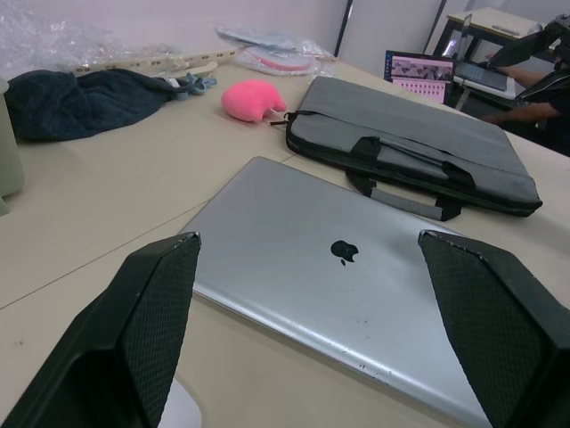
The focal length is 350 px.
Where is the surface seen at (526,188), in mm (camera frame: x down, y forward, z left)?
(-35, 497, -351)

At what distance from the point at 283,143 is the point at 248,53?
0.344 meters

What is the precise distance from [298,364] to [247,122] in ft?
1.370

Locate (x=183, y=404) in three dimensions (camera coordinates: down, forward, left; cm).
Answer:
(12.6, 23.0, 6.5)

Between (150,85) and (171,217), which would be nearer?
(171,217)

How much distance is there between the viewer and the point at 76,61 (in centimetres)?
51.4

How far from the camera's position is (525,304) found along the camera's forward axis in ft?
0.203

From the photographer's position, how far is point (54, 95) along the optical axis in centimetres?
45.4

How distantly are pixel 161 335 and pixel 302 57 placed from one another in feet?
2.793

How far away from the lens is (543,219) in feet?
1.654

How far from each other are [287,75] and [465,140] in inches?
15.83

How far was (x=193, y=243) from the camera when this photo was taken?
9.9 cm

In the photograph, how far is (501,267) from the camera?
0.071 metres

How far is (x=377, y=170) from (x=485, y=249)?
0.436 m

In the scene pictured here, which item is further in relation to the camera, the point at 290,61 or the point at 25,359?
the point at 290,61

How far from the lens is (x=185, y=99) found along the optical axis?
61.6 cm

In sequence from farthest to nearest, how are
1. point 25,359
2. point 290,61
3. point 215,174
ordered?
point 290,61 > point 215,174 > point 25,359

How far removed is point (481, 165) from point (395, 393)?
0.394 m

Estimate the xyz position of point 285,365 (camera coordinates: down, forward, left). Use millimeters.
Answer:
(119, 274, -2)

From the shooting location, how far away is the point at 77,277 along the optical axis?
30.8cm

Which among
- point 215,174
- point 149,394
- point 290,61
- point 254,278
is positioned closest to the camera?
point 149,394

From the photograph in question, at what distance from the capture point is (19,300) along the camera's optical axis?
0.928ft
